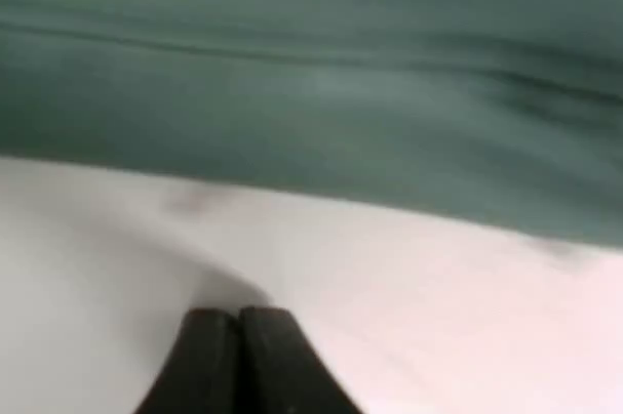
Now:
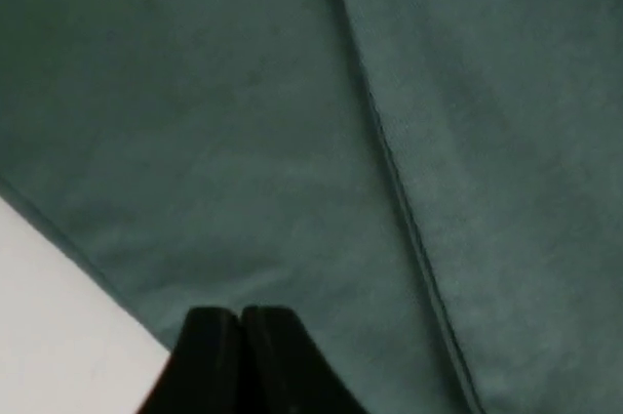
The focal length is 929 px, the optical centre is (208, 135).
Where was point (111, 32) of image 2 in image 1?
out of view
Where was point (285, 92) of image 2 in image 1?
out of view
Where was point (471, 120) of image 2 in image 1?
out of view
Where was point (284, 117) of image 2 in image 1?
out of view
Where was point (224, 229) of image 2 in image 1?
out of view
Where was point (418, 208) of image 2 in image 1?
out of view
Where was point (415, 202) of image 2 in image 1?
out of view
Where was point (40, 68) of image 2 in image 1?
out of view
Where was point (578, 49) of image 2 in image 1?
out of view
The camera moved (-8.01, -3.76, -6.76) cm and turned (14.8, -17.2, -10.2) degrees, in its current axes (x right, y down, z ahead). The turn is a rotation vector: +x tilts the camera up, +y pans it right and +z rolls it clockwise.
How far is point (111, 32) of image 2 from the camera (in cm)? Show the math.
In image 1: out of view, so can't triangulate
Estimated depth ≈ 20.5 cm
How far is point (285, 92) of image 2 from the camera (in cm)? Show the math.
In image 1: out of view, so can't triangulate
Estimated depth ≈ 19.5 cm
